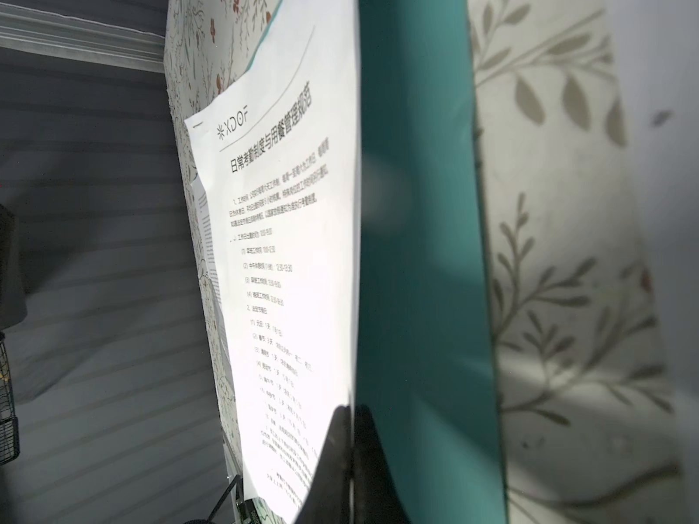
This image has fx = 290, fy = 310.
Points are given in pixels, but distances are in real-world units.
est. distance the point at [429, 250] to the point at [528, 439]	2 inches
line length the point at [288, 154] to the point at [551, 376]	5 inches
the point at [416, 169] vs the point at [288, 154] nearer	The point at [416, 169]
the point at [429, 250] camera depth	4 inches
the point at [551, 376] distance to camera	3 inches
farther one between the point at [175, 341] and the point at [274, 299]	The point at [175, 341]
